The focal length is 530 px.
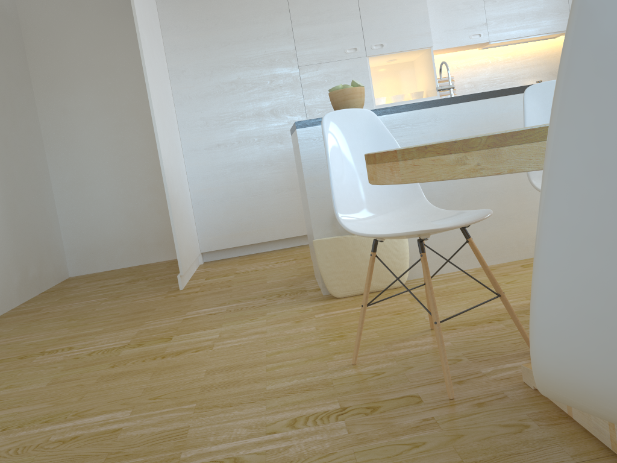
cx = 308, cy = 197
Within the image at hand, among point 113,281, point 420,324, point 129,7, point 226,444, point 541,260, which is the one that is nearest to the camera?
point 541,260

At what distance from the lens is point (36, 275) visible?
4.46m

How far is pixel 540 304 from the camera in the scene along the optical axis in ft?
1.38

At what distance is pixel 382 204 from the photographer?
6.40 feet

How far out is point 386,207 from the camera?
1.95 meters

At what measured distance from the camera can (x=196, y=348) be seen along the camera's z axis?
2.35 meters

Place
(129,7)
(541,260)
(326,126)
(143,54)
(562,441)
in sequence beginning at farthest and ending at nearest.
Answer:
(129,7) → (143,54) → (326,126) → (562,441) → (541,260)

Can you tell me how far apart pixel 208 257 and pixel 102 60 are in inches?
84.3

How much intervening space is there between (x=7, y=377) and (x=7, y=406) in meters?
0.40

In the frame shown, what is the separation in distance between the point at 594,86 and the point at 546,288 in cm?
16

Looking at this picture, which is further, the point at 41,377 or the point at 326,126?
the point at 41,377

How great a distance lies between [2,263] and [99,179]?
1355 millimetres

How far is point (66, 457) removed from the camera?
5.05ft

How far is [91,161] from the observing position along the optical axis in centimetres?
510

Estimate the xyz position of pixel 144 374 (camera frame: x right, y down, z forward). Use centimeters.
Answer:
(-65, 70, 213)

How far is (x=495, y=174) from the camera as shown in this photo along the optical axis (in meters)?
0.86

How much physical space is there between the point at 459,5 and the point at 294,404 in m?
4.28

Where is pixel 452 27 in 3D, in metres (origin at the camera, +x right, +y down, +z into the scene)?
(1.32, -1.56, 4.89)

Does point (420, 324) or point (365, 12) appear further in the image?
point (365, 12)

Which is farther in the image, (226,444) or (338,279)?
(338,279)

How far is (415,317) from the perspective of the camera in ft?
7.49

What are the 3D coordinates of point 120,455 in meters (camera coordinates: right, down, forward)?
(-0.53, 0.73, 1.50)

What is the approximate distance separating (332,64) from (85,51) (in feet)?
7.75
